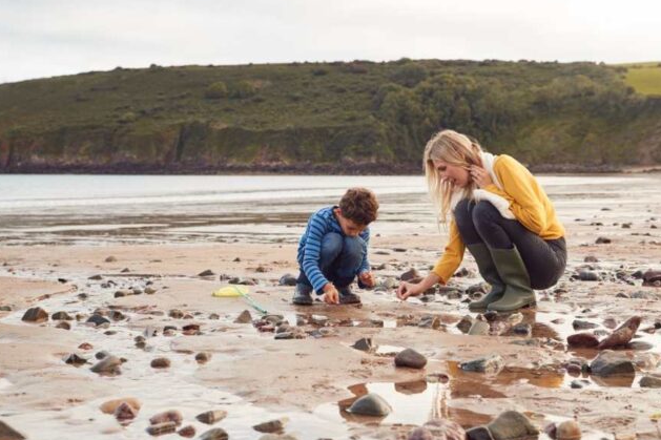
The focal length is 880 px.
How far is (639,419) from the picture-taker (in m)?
4.40

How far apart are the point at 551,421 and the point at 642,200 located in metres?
30.6

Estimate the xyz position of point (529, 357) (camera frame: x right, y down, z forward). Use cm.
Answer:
(134, 93, 598)

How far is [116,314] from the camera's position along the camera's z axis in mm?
7932

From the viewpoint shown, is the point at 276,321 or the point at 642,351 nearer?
the point at 642,351

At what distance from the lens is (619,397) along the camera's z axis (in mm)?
4865

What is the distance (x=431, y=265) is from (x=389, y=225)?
896 centimetres

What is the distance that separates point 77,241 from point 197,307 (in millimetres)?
9710

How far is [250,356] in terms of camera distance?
6.10 metres

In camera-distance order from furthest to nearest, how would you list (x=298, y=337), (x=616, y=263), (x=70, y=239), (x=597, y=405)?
(x=70, y=239) → (x=616, y=263) → (x=298, y=337) → (x=597, y=405)

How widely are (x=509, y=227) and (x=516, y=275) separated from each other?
0.52 m

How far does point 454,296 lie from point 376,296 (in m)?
0.82

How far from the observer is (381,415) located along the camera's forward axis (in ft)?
14.9

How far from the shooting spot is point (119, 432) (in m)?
4.26

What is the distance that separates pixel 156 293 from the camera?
31.1ft

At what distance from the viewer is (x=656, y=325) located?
7121 mm

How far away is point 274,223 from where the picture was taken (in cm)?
2271

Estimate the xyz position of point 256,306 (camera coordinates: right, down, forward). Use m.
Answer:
(-0.70, 0.82, 8.45)

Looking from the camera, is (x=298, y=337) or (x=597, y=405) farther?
(x=298, y=337)

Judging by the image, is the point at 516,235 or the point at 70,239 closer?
the point at 516,235

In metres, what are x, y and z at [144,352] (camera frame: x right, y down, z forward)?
(-1.33, 0.95, 6.31)

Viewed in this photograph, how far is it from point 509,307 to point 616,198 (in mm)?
27904

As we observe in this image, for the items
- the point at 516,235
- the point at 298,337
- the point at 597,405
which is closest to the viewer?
the point at 597,405
